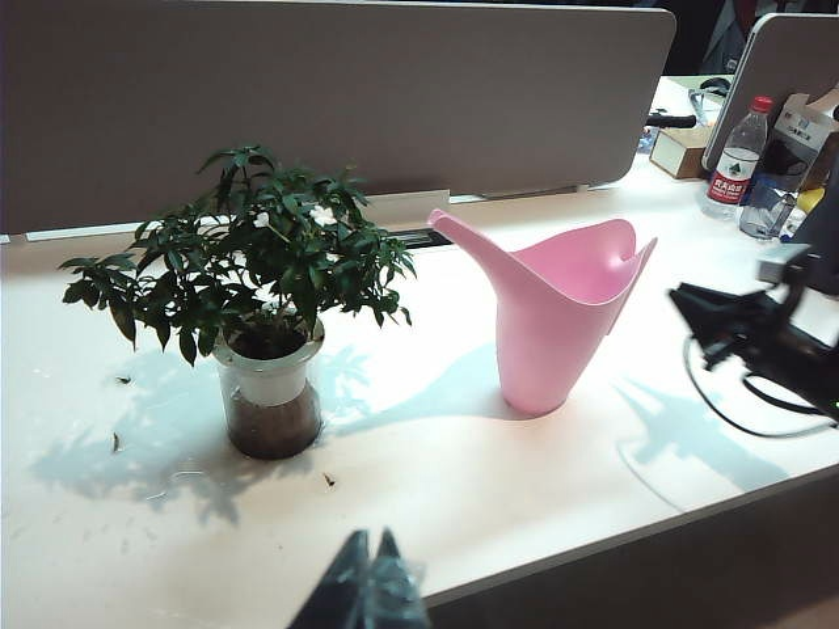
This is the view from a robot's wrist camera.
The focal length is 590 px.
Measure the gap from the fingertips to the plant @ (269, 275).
40.9 cm
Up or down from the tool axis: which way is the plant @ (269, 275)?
down
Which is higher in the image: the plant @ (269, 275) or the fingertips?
the plant @ (269, 275)
